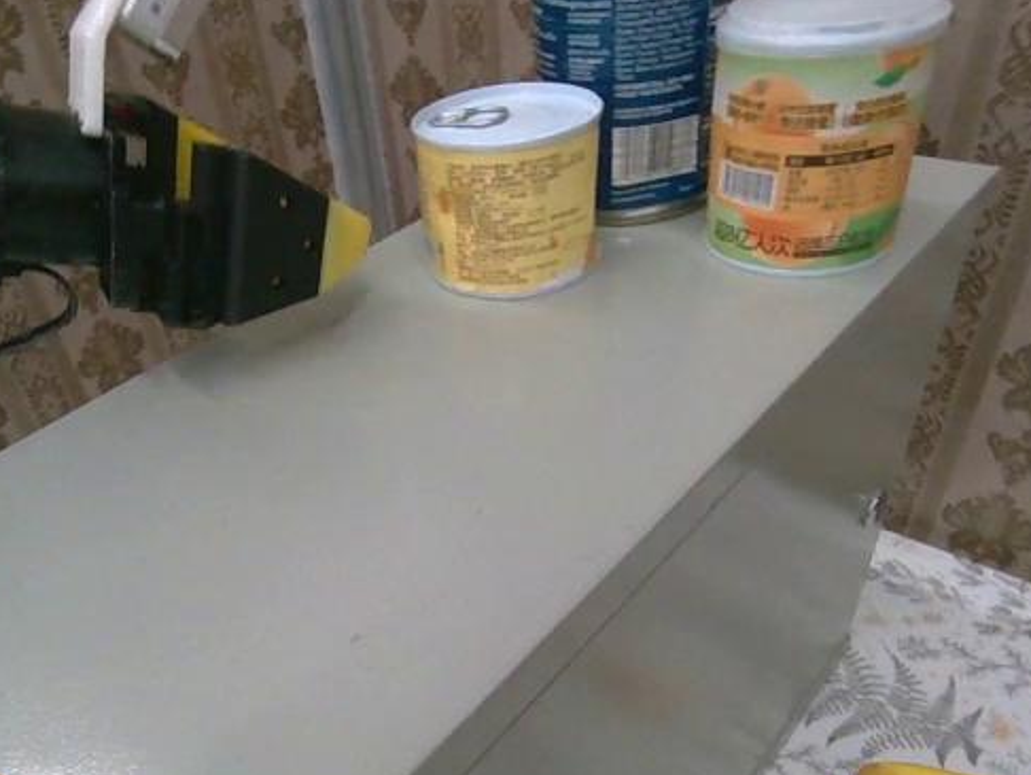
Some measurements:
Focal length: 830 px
What's the actual width across the can at pixel column 505, row 151?
Answer:
6.8 cm
Let me know the depth of the lid at pixel column 779, row 20.
Answer:
28.3 cm
